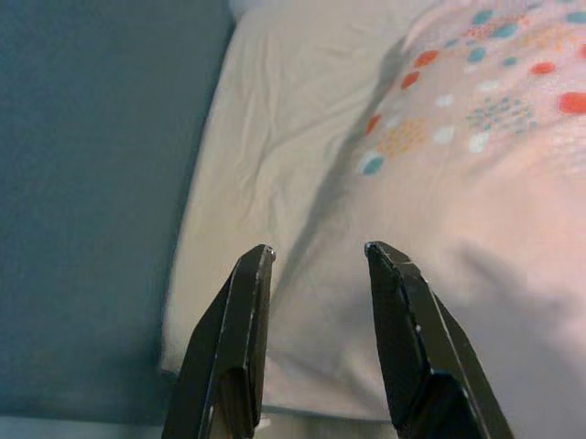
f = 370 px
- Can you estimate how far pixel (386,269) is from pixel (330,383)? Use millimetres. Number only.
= 310
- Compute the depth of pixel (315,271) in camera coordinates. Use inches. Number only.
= 14.9
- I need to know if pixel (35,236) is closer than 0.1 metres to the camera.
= No.
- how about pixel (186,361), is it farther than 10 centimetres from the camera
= No.
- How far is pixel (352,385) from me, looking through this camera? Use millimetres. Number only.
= 344
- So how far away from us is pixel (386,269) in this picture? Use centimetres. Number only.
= 9.5
